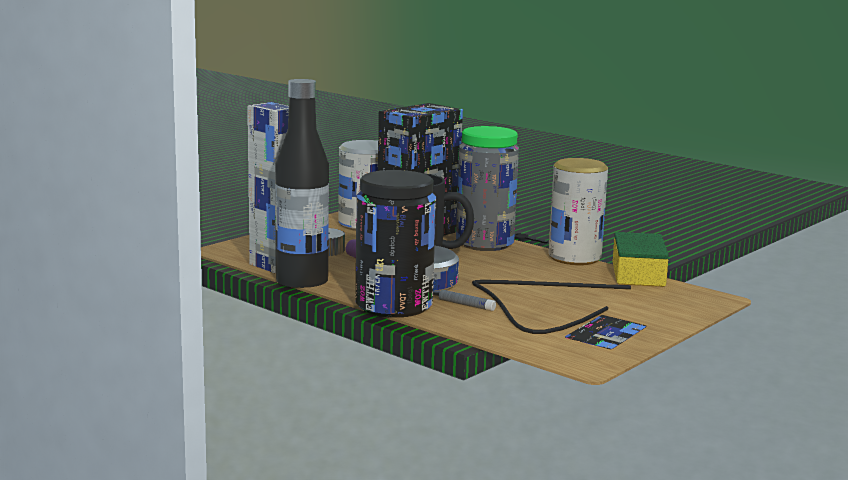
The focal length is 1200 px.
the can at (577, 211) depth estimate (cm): 145
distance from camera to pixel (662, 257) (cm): 139
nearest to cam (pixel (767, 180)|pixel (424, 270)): pixel (424, 270)
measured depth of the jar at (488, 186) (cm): 149
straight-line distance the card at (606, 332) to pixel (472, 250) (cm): 31
